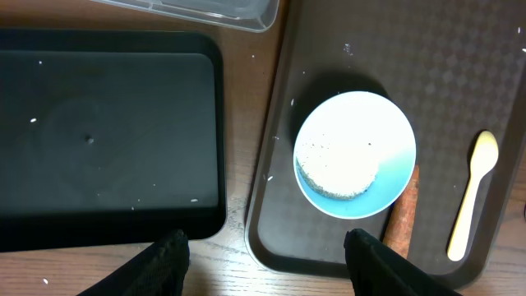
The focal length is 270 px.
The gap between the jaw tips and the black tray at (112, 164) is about 23.1 centimetres.
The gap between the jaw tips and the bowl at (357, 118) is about 21.9 centimetres.
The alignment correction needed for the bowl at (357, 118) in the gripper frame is 9.7 centimetres right and 2.3 centimetres down.
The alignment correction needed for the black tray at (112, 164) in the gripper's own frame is 15.3 centimetres left and 6.1 centimetres down.
